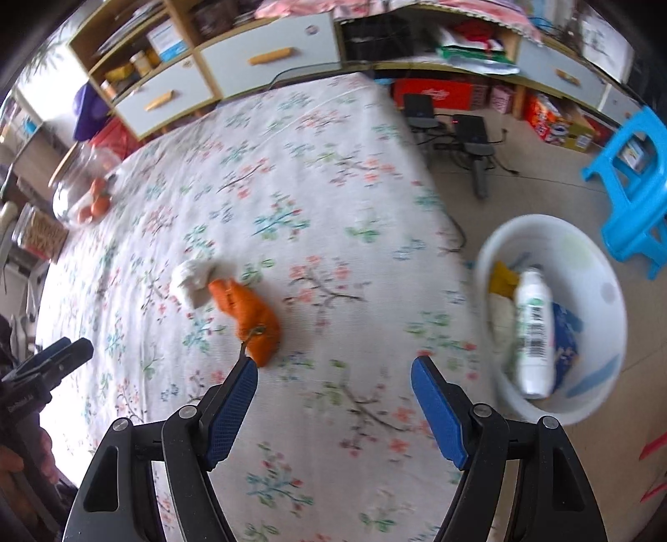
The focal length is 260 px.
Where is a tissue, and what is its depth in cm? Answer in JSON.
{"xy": [192, 280], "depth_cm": 17.8}
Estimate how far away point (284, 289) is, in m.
0.180
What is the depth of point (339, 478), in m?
0.129
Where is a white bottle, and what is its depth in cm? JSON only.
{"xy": [532, 329], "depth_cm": 15.9}
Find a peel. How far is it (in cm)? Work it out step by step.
Location: (246, 318)
Endpoints: (235, 325), (268, 303)
Apparent span = √((268 − 235)² + (325 − 303)²) = 40 px
True span ≈ 2.6 cm
Depth = focal length × true span / apparent span = 260 × 2.6 / 40 = 16.9 cm
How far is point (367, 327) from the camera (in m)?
0.160
